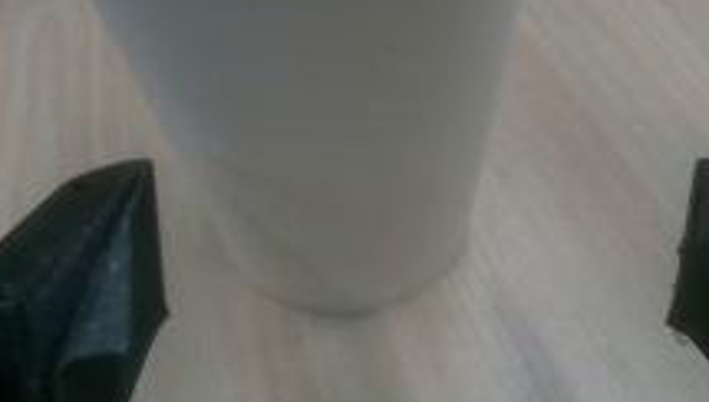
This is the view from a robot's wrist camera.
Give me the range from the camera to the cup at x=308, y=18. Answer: 0.082 metres
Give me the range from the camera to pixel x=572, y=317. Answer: 0.139 metres
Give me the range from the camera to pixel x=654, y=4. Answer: 0.193 metres
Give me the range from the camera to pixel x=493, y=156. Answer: 0.164 metres
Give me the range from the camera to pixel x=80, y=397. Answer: 0.072 metres
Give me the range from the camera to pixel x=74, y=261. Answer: 0.074 metres
